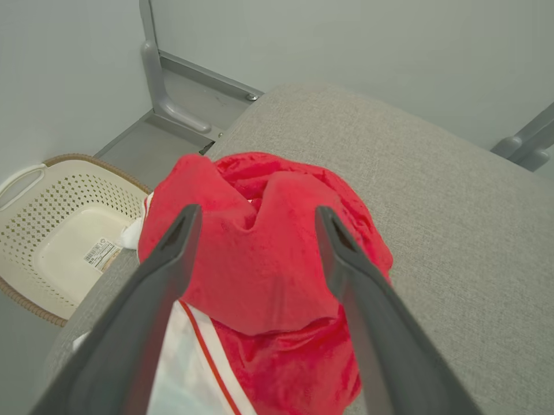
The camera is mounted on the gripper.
The Euclidean distance from the surface at (197, 44) to the surface at (31, 323) measures 791 millimetres.
Of the surface at (197, 44) and the surface at (452, 105), the one farther from the camera is the surface at (197, 44).
The surface at (88, 84) is at a depth of 502 millimetres.
As the crow flies, the surface at (452, 105) to the surface at (88, 84) is 773 millimetres.
Measured point to point, the surface at (531, 302) and the surface at (0, 186) are 740 millimetres apart.
The surface at (31, 323) lies at roughly 519 millimetres from the camera.
